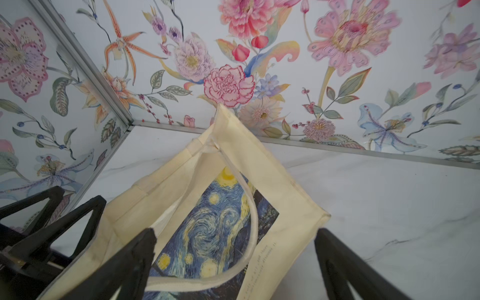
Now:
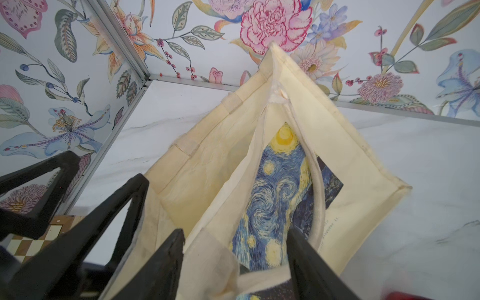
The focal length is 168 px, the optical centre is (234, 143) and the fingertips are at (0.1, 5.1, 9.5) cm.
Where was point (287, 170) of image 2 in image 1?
[230, 201]
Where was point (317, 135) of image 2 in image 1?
[255, 173]
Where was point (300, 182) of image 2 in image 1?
[241, 211]
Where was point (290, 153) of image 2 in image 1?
[233, 187]
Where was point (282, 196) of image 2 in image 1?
[225, 222]
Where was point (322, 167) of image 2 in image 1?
[260, 198]
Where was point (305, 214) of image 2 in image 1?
[246, 239]
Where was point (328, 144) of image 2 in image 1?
[264, 180]
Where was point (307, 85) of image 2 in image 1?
[246, 133]
